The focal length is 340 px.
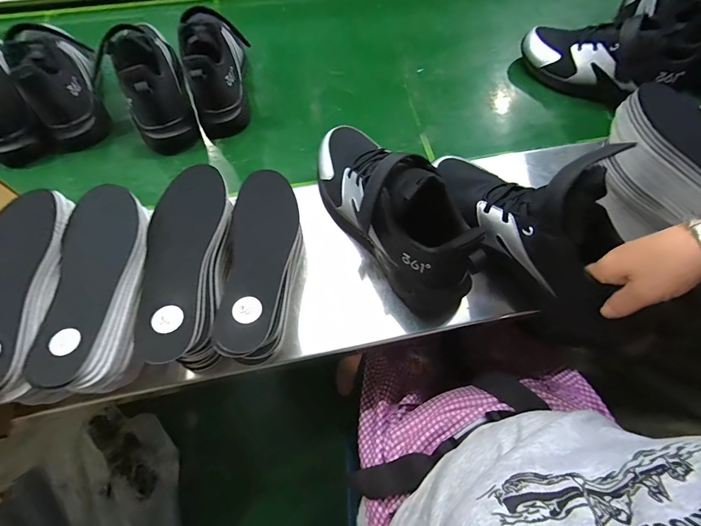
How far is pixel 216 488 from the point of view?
933 millimetres

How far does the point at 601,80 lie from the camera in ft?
1.825

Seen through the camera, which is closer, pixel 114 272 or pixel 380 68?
pixel 114 272

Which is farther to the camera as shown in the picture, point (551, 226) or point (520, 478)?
point (551, 226)

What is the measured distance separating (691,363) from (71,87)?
122.5cm

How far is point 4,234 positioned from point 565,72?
80.5cm

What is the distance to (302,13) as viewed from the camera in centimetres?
66.9

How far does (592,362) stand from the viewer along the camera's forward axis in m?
0.771

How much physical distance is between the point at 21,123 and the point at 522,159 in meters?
0.734

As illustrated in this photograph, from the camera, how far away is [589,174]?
0.292 meters

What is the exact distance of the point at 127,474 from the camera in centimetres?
78.4

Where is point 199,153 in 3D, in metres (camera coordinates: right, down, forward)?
(-0.243, -0.176, 0.538)

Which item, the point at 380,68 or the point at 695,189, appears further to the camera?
the point at 380,68

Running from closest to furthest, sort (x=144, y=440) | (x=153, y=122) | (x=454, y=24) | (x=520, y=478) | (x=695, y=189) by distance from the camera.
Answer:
(x=520, y=478) → (x=695, y=189) → (x=153, y=122) → (x=454, y=24) → (x=144, y=440)

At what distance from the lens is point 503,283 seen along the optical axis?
0.427m

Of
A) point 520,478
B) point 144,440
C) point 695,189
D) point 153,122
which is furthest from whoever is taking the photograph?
point 144,440

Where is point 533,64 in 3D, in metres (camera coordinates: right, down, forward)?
(0.323, -0.350, 0.589)

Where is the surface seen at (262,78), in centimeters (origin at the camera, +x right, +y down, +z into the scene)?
(-15.9, -33.2, 59.9)

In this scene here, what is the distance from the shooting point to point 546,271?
0.352m

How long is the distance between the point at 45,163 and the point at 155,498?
29.95 inches

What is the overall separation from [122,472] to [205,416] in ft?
0.730

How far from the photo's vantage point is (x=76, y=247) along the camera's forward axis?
0.335 metres

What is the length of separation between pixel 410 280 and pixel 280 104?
39.9cm
